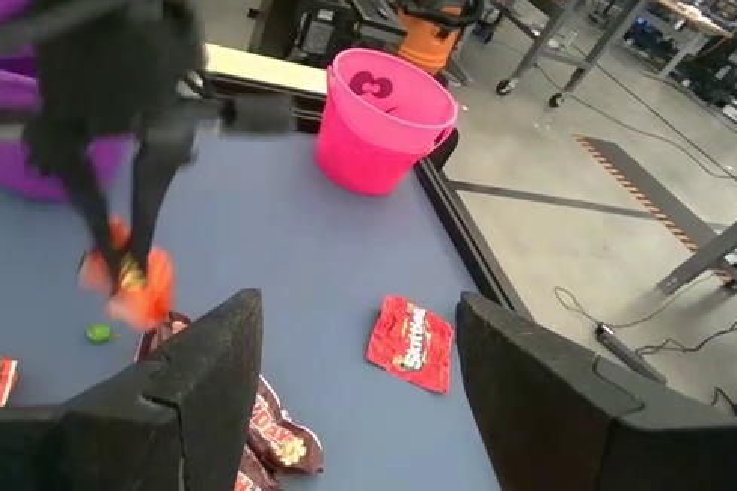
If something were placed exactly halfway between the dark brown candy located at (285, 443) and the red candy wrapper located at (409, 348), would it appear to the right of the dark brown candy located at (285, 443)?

Yes.

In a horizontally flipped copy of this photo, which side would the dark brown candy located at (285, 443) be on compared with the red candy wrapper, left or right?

Right.

